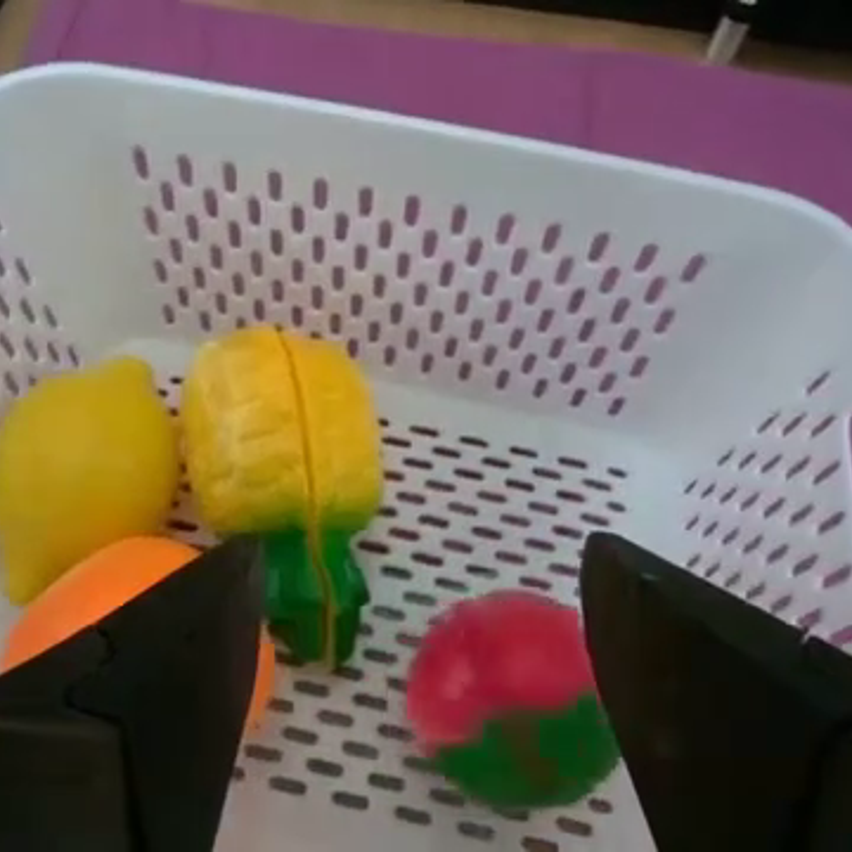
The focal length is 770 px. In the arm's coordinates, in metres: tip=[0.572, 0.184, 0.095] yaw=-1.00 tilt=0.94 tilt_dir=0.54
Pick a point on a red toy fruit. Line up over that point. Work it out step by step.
Red toy fruit: pixel (505, 711)
Where the gripper would land: (396, 689)
Gap right in the image ≈ 0.019 m
Gap up in the image ≈ -0.009 m
Image right, in the arm's axes = (cos(yaw), sin(yaw)) = (cos(-1.00), sin(-1.00)) = (0.540, -0.841)
Image up, in the arm's axes = (-sin(yaw), cos(yaw)) = (0.841, 0.540)
Move = gap right × image right + gap up × image up = 0.019 × (0.540, -0.841) + (-0.009) × (0.841, 0.540) = (0.003, -0.021) m
Target = tip + move = (0.572, 0.184) + (0.003, -0.021) = (0.575, 0.163) m
Distance to move = √(0.003² + (-0.021)²) = 0.021 m
Lined up before moving (within 0.02 m)? 0.021 ≥ 0.02, so no
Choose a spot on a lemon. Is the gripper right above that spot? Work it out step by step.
Lemon: pixel (84, 441)
Where the gripper would land: (396, 689)
Gap right in the image ≈ -0.067 m
Gap up in the image ≈ 0.045 m
Image right, in the arm's axes = (cos(yaw), sin(yaw)) = (cos(-1.00), sin(-1.00)) = (0.540, -0.841)
Image up, in the arm's axes = (-sin(yaw), cos(yaw)) = (0.841, 0.540)
Move = gap right × image right + gap up × image up = -0.067 × (0.540, -0.841) + 0.045 × (0.841, 0.540) = (0.002, 0.081) m
Target = tip + move = (0.572, 0.184) + (0.002, 0.081) = (0.574, 0.265) m
Distance to move = √(0.002² + 0.081²) = 0.081 m
Lined up (within 0.02 m)? 0.081 ≥ 0.02, so no
